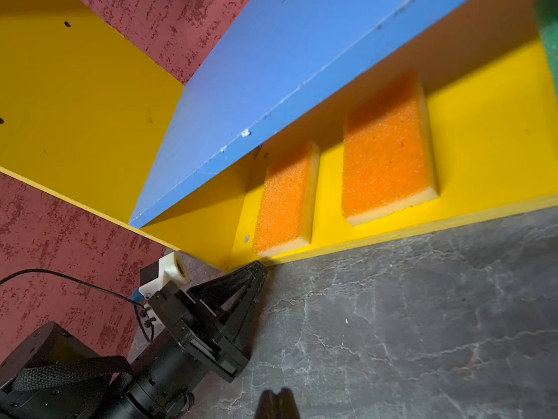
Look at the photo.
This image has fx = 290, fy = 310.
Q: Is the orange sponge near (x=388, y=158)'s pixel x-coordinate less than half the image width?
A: no
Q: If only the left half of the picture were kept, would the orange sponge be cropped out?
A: yes
